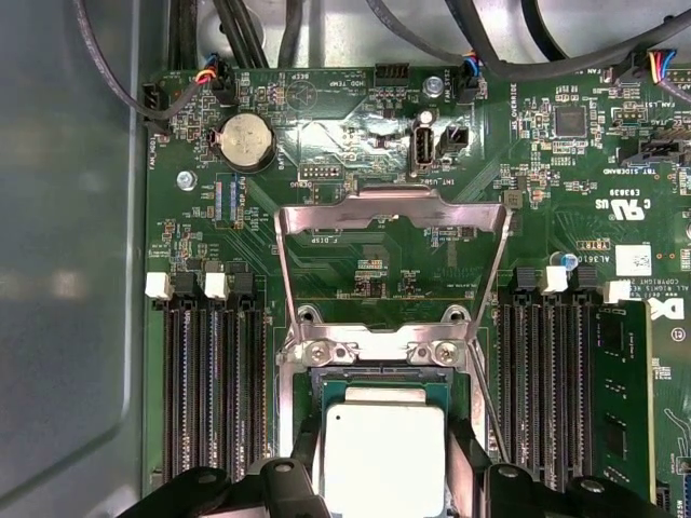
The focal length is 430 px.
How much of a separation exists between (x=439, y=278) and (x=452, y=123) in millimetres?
59

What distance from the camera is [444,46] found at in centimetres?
17.7

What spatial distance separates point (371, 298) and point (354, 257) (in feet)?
0.055

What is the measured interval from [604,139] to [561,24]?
0.181 ft

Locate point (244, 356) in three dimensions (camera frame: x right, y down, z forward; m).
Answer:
(-0.037, 0.033, 0.159)

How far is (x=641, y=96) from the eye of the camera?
0.161 metres

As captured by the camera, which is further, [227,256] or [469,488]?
[227,256]

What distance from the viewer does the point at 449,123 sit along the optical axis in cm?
16.2

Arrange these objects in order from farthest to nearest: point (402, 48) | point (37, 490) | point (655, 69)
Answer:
point (402, 48) → point (655, 69) → point (37, 490)

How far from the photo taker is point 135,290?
0.520ft

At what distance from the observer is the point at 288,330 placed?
6.31 inches

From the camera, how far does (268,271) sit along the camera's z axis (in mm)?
162

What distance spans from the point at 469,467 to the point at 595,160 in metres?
0.122

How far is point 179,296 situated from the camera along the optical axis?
0.495 ft

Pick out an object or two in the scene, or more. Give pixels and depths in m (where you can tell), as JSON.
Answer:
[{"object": "chip", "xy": [383, 459], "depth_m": 0.146}, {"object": "cover", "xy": [394, 208]}, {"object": "socket", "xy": [383, 380], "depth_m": 0.152}]

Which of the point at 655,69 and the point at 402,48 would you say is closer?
the point at 655,69

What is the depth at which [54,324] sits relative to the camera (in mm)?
118

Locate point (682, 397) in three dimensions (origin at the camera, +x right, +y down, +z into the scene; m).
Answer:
(0.125, 0.048, 0.156)
